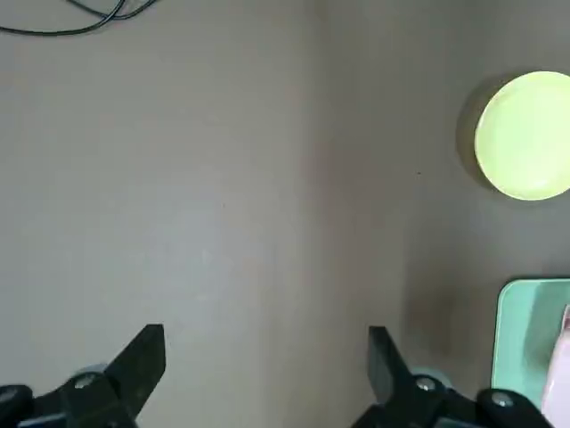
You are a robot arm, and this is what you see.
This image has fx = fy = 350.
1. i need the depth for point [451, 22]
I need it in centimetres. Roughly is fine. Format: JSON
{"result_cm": 50}
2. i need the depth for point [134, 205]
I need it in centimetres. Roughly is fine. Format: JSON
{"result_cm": 53}
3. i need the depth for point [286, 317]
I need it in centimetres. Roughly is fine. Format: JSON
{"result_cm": 55}
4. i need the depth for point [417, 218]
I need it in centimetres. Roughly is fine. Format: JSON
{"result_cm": 54}
